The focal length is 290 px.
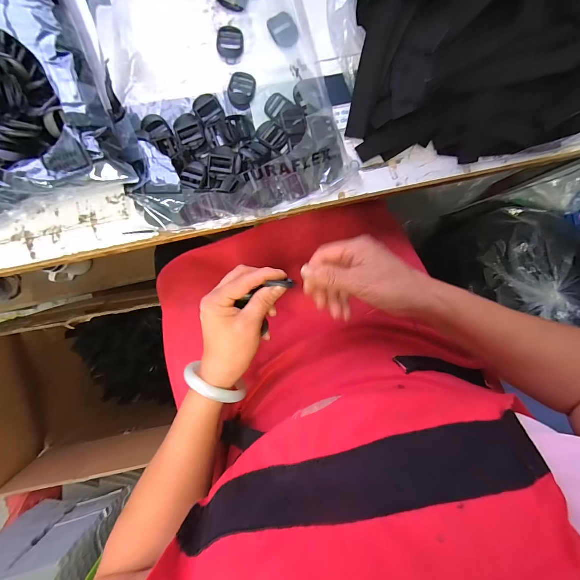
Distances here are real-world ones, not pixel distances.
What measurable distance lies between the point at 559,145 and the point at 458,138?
11.5 centimetres

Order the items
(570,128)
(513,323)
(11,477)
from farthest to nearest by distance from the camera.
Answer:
1. (11,477)
2. (570,128)
3. (513,323)

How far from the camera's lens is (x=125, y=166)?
318mm

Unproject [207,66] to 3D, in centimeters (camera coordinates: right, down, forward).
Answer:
(-10.3, -27.8, 35.5)

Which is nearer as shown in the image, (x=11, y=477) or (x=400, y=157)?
(x=400, y=157)

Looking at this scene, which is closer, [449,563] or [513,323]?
[449,563]

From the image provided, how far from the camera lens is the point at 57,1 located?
31.5cm

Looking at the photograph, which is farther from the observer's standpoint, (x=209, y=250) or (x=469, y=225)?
(x=469, y=225)

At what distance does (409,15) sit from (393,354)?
37.4 centimetres

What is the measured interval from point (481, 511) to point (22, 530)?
972 millimetres

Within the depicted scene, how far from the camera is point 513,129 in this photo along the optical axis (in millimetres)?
338

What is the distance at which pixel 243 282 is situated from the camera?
0.948 ft

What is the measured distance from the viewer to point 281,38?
355mm

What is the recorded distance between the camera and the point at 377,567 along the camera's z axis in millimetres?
150

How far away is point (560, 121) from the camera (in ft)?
1.07

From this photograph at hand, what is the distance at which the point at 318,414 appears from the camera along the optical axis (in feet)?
0.78

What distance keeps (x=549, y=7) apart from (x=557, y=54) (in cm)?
4.5

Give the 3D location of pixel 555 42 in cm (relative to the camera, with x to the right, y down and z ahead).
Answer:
(28.0, -26.1, 30.1)

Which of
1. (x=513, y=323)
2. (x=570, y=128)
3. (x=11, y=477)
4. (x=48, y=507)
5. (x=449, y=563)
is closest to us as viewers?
(x=449, y=563)

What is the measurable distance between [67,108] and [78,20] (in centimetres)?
12.3

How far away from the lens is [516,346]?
0.887ft

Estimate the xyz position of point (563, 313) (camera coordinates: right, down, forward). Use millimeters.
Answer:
(623, 54, 649)

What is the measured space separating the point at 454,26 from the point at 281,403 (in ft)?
1.44
